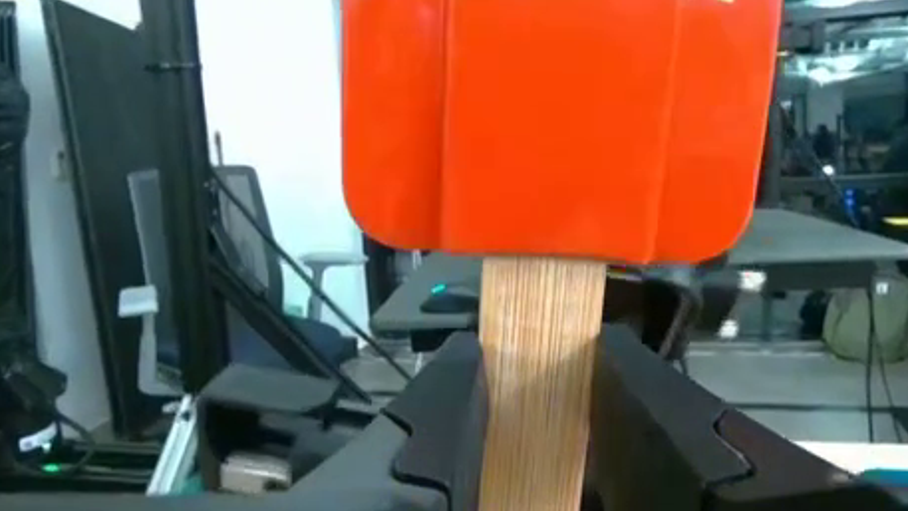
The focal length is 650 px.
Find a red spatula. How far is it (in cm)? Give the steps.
Position in the image: (561, 4)
Edge pixels: (380, 240), (734, 240)
Apparent size = 734 − 380 = 354 px
Real size ≈ 5.1 cm
Distance = focal length × real size / apparent size = 650 × 5.1 / 354 = 9.4 cm
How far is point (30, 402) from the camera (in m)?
0.647
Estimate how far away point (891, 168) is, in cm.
316.3
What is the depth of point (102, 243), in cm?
227.5
